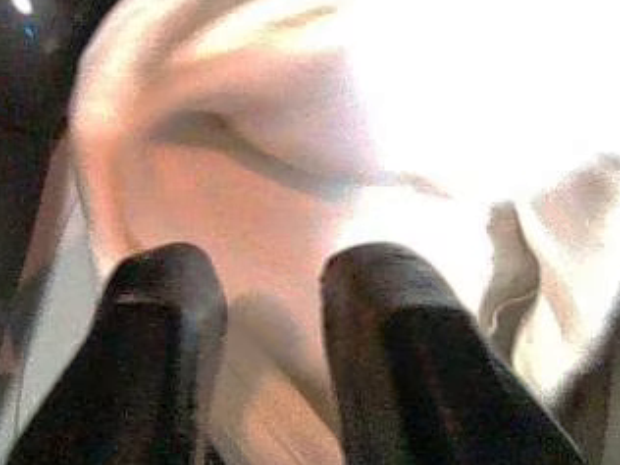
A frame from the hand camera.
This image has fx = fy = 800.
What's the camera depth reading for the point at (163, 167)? 14.1 cm
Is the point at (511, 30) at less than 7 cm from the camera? no
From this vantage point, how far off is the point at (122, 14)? 14.0 cm
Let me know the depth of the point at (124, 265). 8.8 cm
